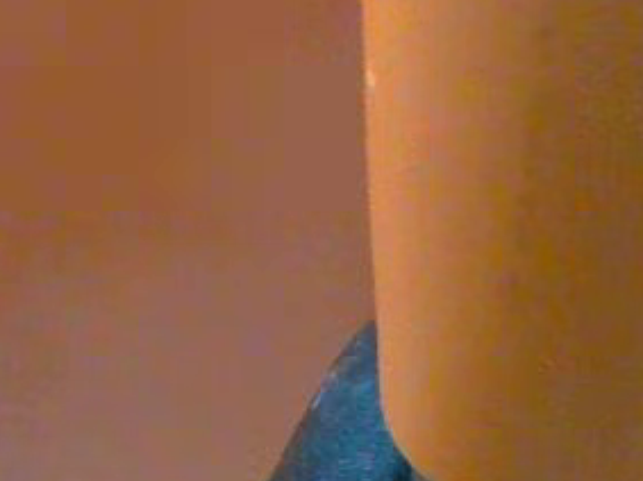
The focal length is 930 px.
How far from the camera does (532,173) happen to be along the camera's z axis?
49 millimetres

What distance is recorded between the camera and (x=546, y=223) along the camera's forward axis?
0.051 metres

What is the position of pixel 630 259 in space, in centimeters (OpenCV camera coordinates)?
(1.7, 0.1, 5.0)

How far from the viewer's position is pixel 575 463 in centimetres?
5.3

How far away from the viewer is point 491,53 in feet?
0.155

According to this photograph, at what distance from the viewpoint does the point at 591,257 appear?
51 millimetres

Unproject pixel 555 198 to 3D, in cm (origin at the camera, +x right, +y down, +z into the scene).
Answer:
(1.3, -0.2, 5.0)

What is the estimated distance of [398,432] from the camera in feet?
0.196

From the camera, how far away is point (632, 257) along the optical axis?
0.050 m

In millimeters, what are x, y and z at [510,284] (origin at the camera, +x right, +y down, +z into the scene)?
(11, 3, 54)

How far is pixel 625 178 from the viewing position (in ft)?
0.156

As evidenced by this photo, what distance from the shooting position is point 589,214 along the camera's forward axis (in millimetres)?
49
